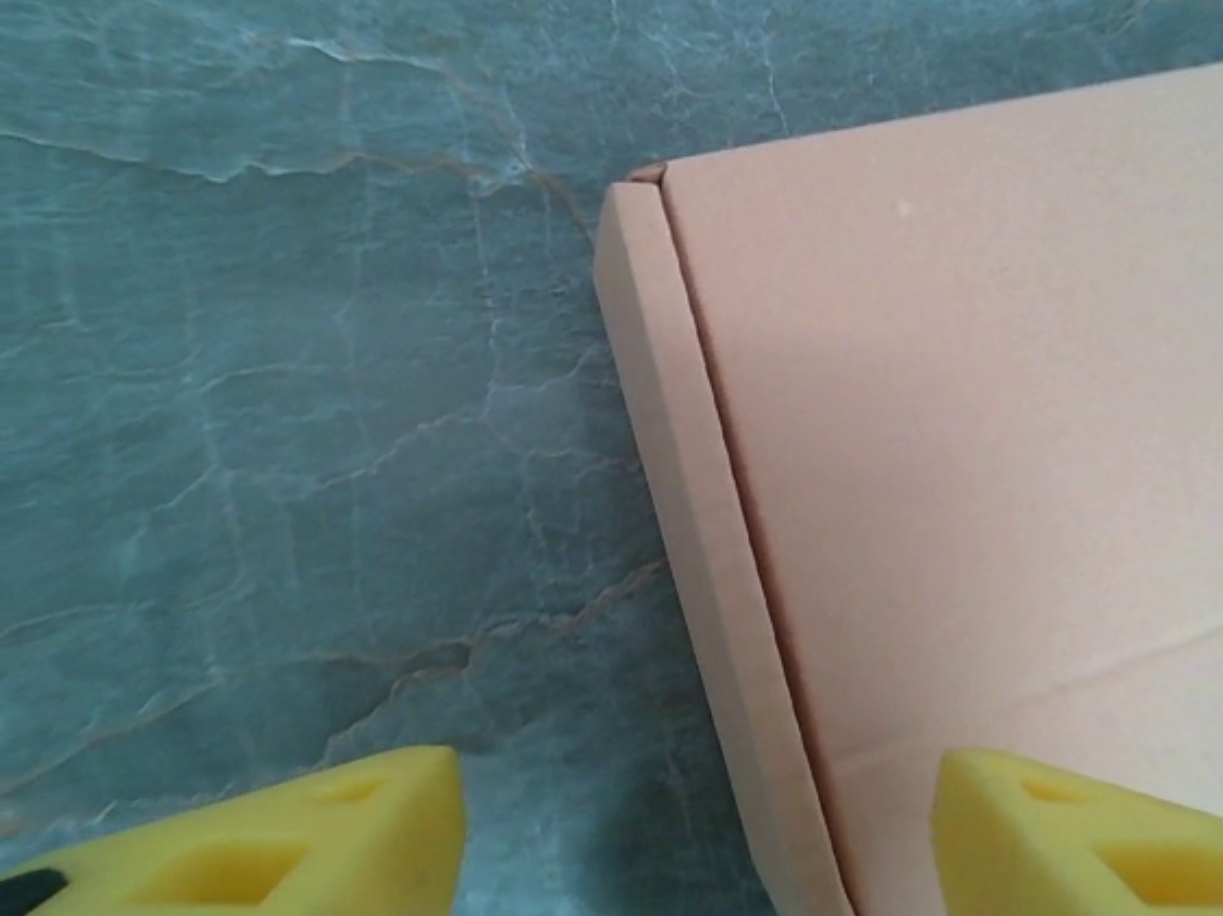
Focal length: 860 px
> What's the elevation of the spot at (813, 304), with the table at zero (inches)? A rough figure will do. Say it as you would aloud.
Two inches
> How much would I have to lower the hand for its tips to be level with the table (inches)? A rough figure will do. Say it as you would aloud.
Two inches
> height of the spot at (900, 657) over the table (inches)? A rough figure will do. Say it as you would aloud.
Two inches
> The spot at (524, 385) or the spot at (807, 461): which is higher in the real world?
The spot at (807, 461)
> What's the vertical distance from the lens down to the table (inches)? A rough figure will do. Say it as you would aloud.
Six inches
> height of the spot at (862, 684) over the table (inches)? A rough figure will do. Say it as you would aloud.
Two inches
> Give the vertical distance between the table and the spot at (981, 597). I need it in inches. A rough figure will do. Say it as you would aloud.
Two inches
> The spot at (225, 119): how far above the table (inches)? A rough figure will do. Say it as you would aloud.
Zero inches
